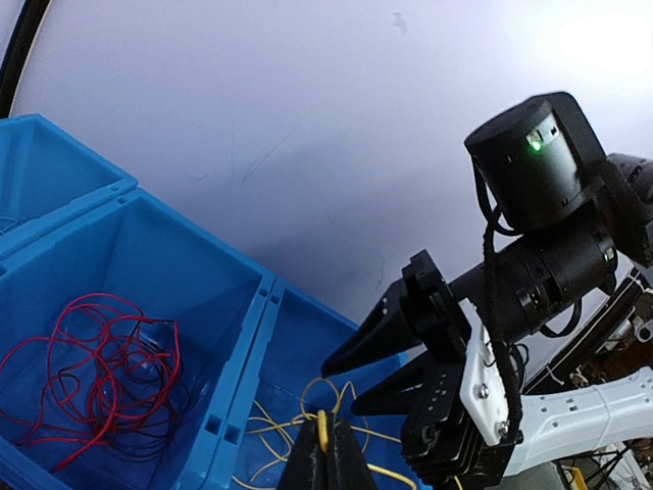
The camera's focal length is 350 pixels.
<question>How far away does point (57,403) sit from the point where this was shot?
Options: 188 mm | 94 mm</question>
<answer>188 mm</answer>
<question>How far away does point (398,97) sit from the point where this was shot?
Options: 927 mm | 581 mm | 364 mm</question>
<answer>364 mm</answer>
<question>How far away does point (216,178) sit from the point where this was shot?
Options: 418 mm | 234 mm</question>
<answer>418 mm</answer>
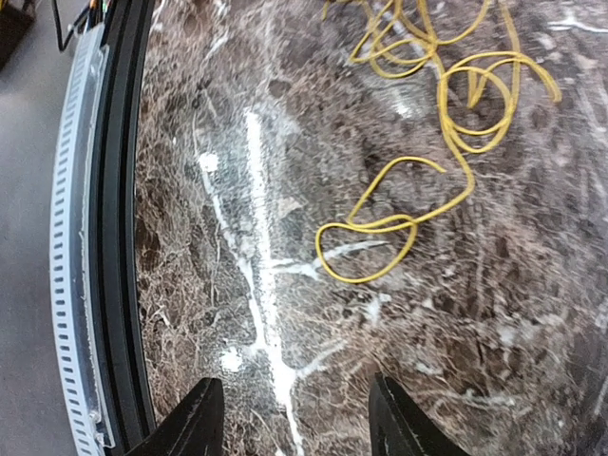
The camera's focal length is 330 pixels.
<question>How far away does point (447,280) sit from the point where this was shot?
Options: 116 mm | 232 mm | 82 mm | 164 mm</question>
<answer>164 mm</answer>
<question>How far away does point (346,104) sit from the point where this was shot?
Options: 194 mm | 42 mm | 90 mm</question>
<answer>194 mm</answer>
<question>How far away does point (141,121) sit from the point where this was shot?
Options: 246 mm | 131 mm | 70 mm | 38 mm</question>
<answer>246 mm</answer>
